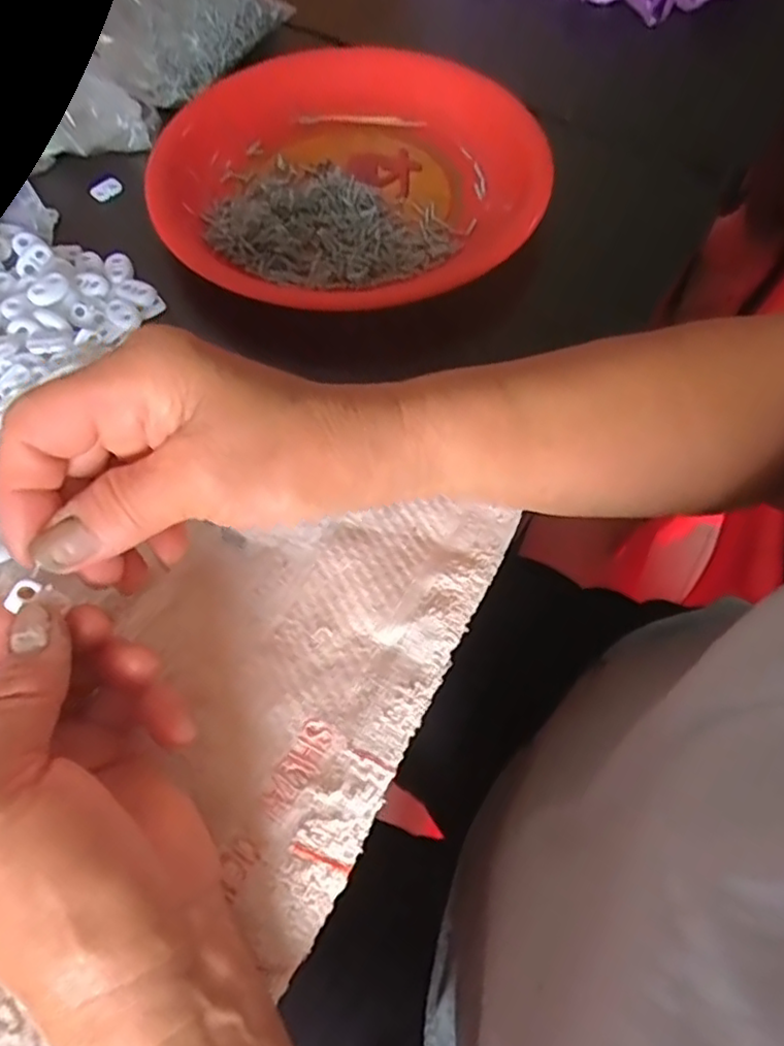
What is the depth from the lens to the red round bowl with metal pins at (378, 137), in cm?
38.7
